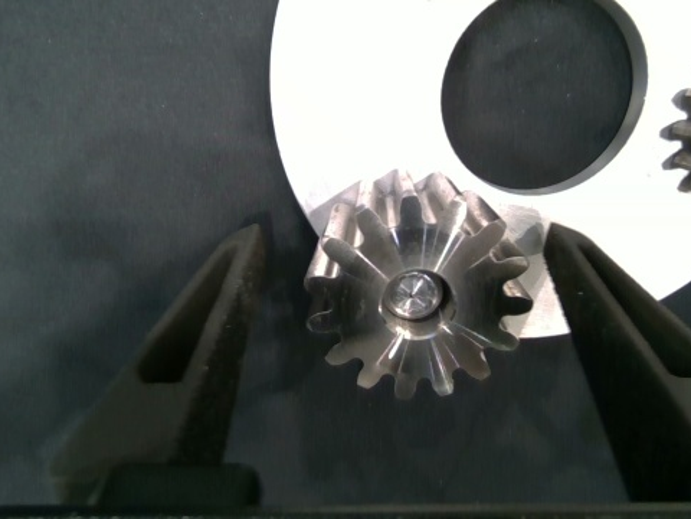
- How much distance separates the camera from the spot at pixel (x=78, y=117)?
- approximately 135 mm
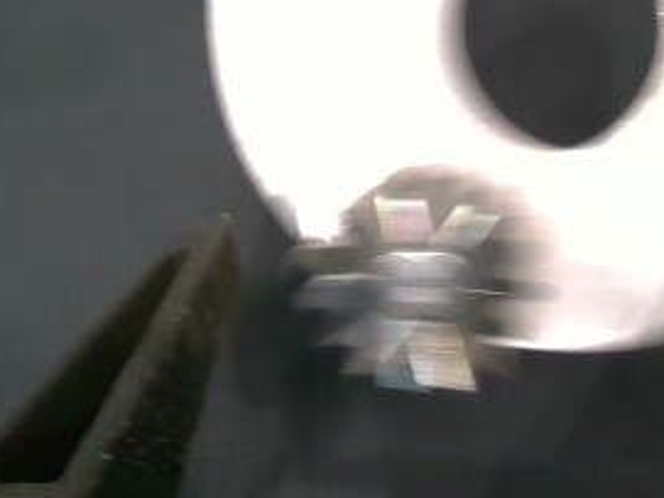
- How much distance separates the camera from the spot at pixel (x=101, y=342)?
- approximately 99 mm
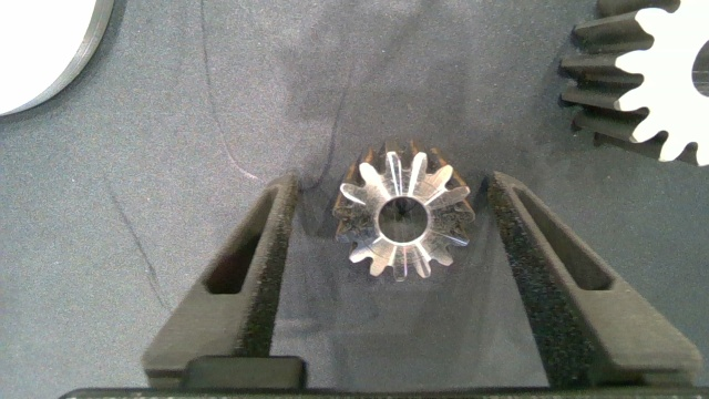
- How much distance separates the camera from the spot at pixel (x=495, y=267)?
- approximately 138 mm
